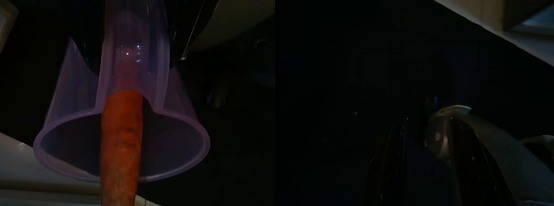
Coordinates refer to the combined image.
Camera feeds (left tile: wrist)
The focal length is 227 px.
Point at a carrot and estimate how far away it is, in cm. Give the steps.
Location: (121, 158)
Edge pixels: (100, 161), (140, 162)
Size in pixels = sqrt((140 - 100)**2 + (162 - 161)**2) = 40 px
Actual size ~ 1.8 cm
Depth = focal length * actual size / size in pixels = 227 * 1.8 / 40 = 10.2 cm
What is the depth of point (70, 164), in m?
0.14
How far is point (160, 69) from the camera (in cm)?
8.4
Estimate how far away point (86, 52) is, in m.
0.08
